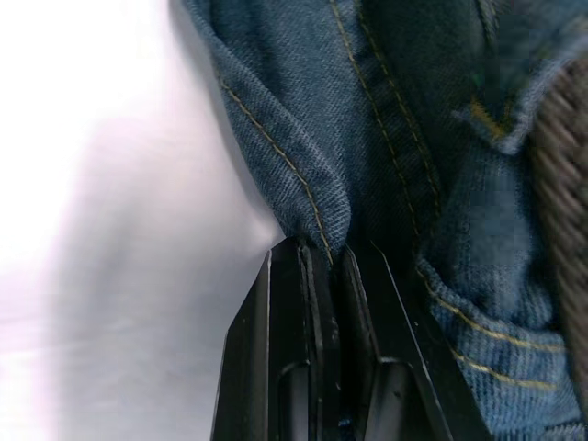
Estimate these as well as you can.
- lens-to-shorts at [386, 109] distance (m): 0.096
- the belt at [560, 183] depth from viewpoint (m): 0.061
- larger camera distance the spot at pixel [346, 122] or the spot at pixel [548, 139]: spot at pixel [346, 122]
